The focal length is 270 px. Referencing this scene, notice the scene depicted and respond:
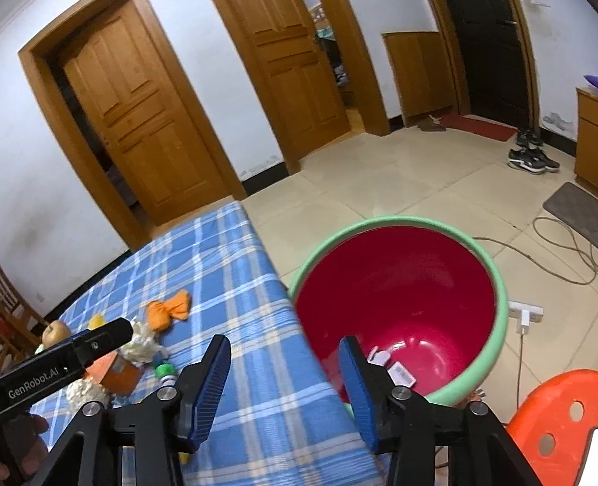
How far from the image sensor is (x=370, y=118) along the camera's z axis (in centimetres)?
217.2

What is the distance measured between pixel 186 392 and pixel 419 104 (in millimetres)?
2643

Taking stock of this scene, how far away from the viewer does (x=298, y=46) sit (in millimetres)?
1840

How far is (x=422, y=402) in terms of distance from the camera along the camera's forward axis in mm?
65

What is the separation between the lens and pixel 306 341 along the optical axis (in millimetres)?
229

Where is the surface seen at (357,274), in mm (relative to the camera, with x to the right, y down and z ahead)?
(82, 42, 367)

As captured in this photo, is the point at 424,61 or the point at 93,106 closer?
the point at 93,106

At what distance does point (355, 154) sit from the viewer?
195.5 cm

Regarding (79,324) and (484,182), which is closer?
(79,324)

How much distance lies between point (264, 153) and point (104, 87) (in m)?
1.44

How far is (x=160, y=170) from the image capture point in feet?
6.27

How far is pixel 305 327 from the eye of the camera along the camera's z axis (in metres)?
0.33

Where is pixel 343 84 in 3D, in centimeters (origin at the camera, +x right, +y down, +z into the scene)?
(54.3, -190.0, 277.8)

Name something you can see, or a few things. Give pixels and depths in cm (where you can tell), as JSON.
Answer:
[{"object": "orange stool", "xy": [572, 414]}, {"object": "phone", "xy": [594, 470]}, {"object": "tiled floor", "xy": [402, 183], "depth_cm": 143.6}]

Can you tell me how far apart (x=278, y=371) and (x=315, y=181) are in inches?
65.25

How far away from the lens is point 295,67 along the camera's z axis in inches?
75.03

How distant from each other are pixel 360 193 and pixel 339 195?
12.5 centimetres
